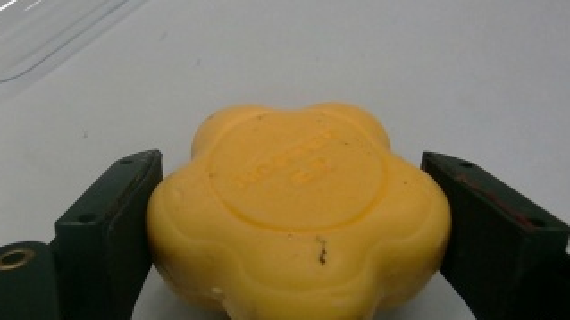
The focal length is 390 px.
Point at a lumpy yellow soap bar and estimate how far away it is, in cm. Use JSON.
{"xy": [297, 220], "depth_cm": 6.7}
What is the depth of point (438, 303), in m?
0.10
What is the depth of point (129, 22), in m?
0.17
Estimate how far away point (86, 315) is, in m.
0.07
